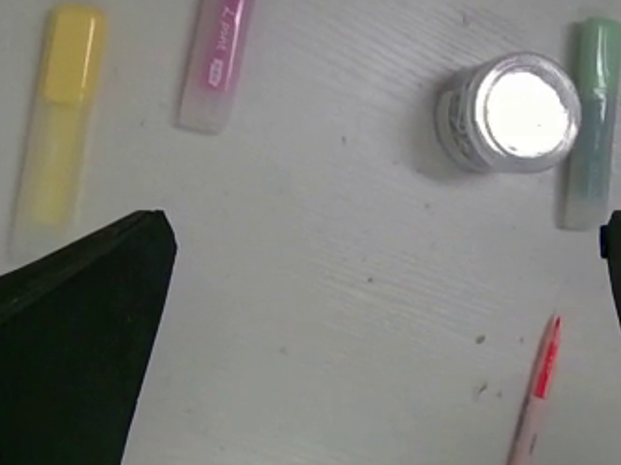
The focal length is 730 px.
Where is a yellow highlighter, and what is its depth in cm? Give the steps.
Location: (58, 127)
Endpoints: (29, 125), (85, 135)
Size in the image = √((85 − 29)² + (135 − 125)²) = 57 px
Real size ≈ 2.4 cm
Depth = focal length × real size / size in the image = 730 × 2.4 / 57 = 30.7 cm
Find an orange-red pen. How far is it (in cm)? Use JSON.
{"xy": [523, 441], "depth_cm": 39.8}
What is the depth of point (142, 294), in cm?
13.3
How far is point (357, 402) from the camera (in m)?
0.374
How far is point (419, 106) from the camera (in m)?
0.386
